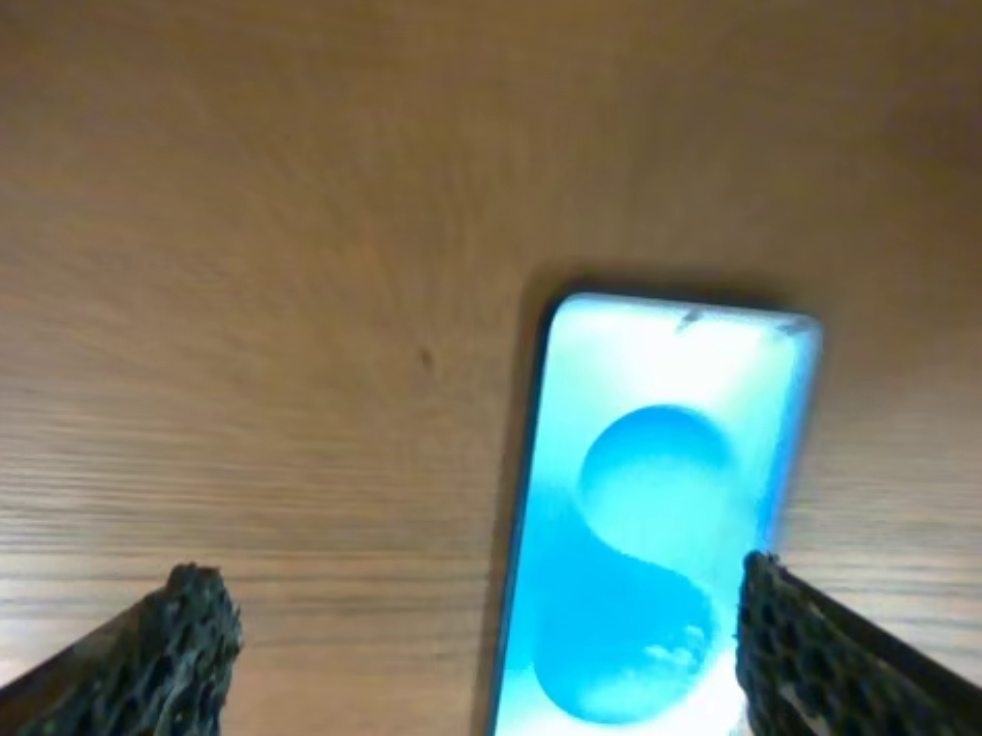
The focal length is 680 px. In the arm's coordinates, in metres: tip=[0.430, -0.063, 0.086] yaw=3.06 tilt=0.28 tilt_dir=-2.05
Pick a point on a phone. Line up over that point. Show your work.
Phone: at (670, 384)
Spot straight below the gripper: (449, 419)
Error right in the picture ≈ 0.059 m
Error up in the picture ≈ 0.011 m
Picture right, in the arm's axes = (cos(yaw), sin(yaw)) = (cos(3.06), sin(3.06)) = (-0.997, 0.082)
Picture up, in the arm's axes = (-sin(yaw), cos(yaw)) = (-0.082, -0.997)
Move = error right · picture right + error up · picture up = 0.059 · (-0.997, 0.082) + 0.011 · (-0.082, -0.997) = (-0.060, -0.006) m
New position = tip + move = (0.430, -0.063) + (-0.060, -0.006) = (0.370, -0.069) m
Length of the move = √((-0.060)² + (-0.006)²) = 0.060 m
Lined up to begin with (within 0.02 m)? 0.060 ≥ 0.02, so no
